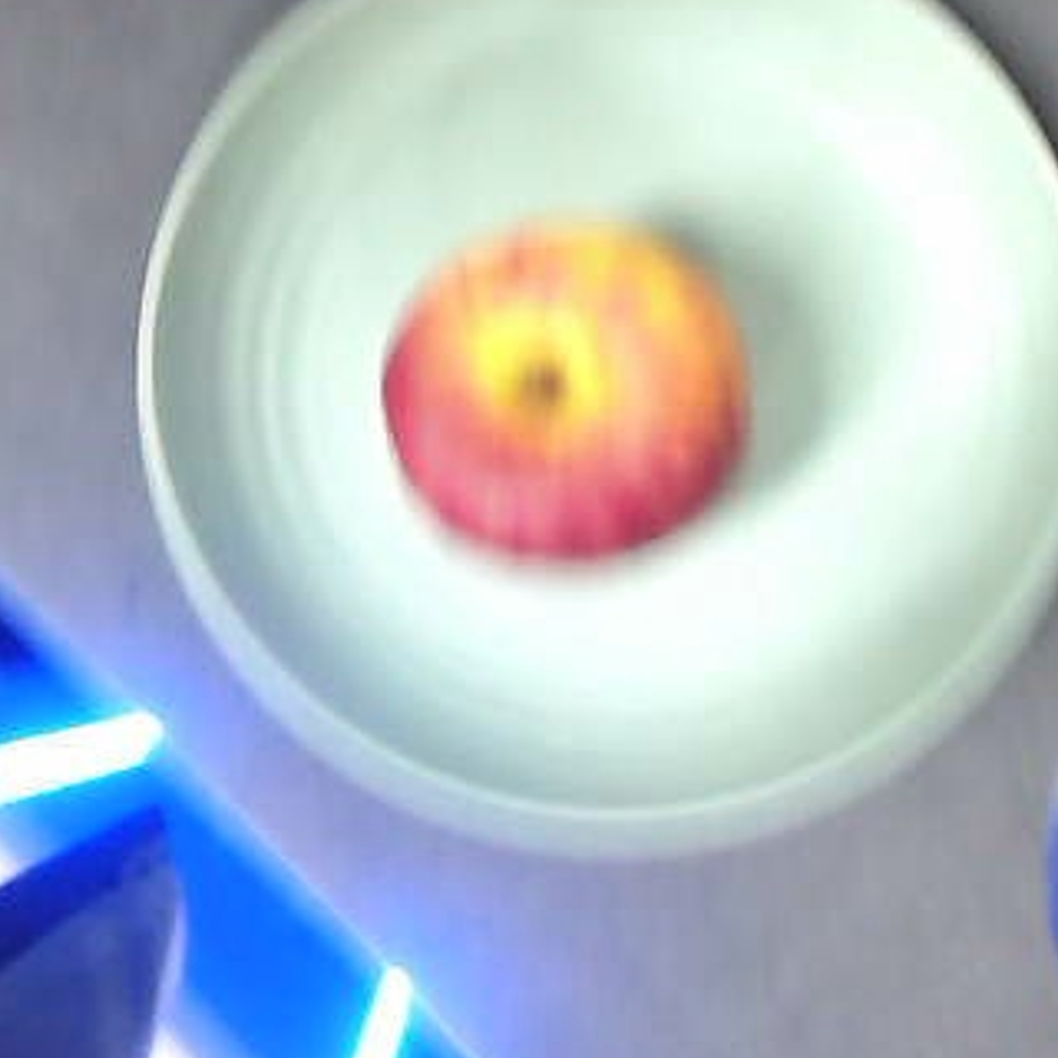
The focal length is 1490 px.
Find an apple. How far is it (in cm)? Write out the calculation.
Location: (567, 368)
Edges: (385, 390), (745, 390)
Size in pixels = 745 - 385 = 360 px
Real size ≈ 6.7 cm
Distance = focal length × real size / size in pixels = 1490 × 6.7 / 360 = 27.7 cm
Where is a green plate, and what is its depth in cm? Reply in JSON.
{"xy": [699, 67], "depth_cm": 32.0}
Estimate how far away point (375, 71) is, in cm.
31.6
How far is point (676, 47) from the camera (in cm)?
31.9
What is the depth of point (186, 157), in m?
0.334
